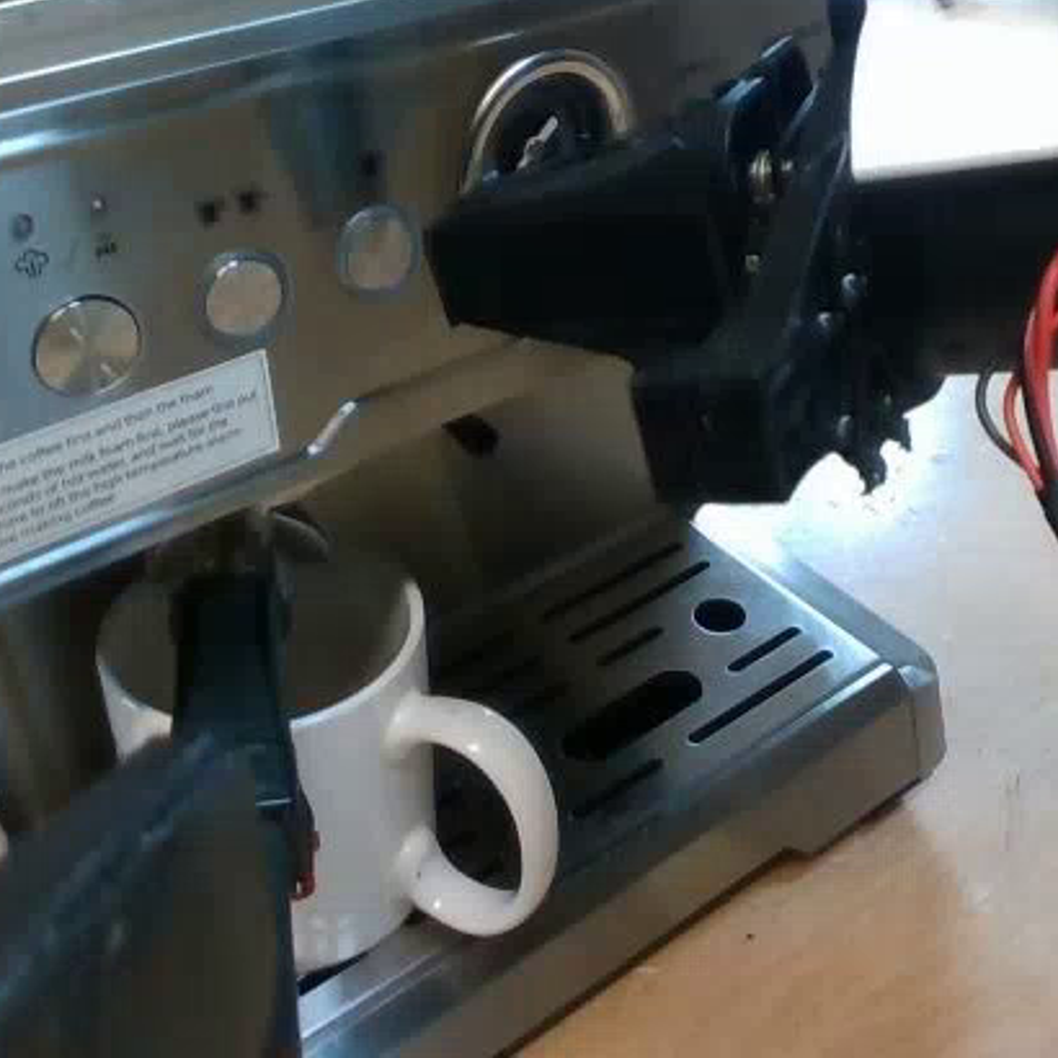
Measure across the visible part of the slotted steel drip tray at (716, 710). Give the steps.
Real span ~ 12.6 cm
Opposite edges: (468, 621), (667, 932)
Apparent span = sqrt((667 - 468)**2 + (932 - 621)**2) = 369 px
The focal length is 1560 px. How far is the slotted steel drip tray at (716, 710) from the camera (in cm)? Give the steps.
Distance = focal length * real span / apparent span = 1560 * 12.6 / 369 = 53.3 cm
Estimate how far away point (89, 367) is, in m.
0.275
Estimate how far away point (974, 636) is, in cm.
63.6
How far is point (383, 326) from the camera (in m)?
0.319
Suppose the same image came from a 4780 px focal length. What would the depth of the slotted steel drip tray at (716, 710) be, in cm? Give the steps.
Distance = focal length * real span / apparent span = 4780 * 12.6 / 369 = 163.2 cm
